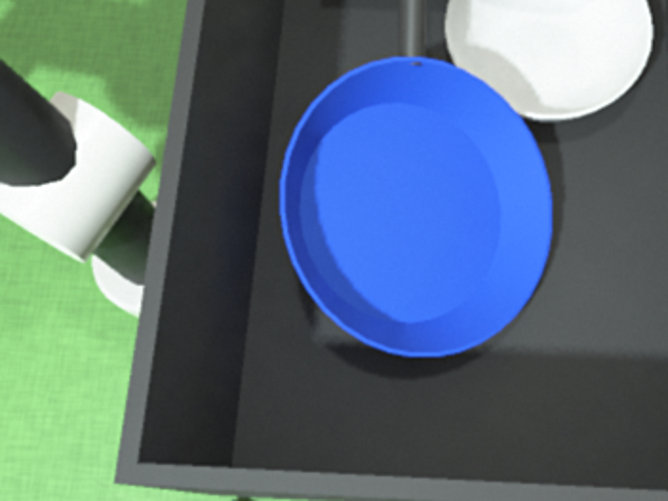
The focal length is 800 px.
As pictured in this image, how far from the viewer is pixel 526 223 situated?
0.690 metres

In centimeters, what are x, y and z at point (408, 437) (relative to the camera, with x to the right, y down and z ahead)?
(6.3, 15.7, 66.6)

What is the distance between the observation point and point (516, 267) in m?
0.684

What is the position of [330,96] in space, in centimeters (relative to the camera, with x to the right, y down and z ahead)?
(-0.2, -11.8, 62.5)

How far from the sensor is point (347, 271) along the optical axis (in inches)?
25.86

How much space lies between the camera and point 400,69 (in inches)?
25.55

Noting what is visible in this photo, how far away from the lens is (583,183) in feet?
2.363

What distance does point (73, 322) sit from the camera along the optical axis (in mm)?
738

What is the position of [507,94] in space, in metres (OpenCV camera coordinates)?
(0.163, -0.147, 0.749)

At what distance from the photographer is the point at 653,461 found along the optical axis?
63.3 centimetres

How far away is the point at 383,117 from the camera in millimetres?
677

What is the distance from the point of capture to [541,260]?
671 millimetres
